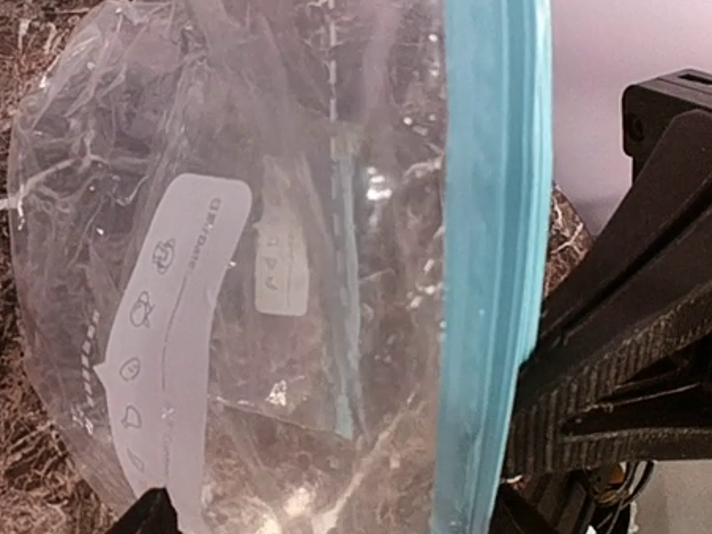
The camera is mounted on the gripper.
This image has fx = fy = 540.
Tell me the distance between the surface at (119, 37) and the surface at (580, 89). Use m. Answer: Straight line: 0.463 m.
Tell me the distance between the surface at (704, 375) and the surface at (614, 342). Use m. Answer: Straight line: 0.042 m.
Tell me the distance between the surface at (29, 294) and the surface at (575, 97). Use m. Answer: Straight line: 0.542 m.
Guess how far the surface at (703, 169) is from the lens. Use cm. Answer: Roughly 8.5 cm from the viewpoint.
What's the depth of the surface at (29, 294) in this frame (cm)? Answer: The camera is 20.6 cm from the surface at (29, 294).
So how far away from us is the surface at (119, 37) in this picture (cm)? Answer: The depth is 26.6 cm.
